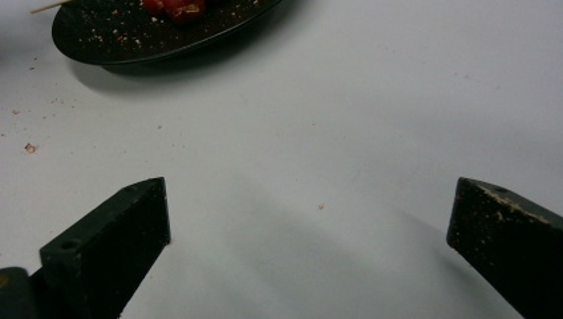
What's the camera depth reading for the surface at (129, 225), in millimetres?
~68 millimeters
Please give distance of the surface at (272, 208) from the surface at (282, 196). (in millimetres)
~7 millimeters
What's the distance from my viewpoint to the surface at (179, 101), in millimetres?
~178 millimeters
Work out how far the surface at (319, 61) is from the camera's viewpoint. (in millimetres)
~175 millimeters
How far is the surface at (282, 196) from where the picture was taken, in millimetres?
~128 millimeters
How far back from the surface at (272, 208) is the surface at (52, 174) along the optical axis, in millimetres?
~37 millimeters
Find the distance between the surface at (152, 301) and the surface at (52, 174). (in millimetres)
~105 millimeters
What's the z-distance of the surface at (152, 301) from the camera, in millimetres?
~113 millimeters
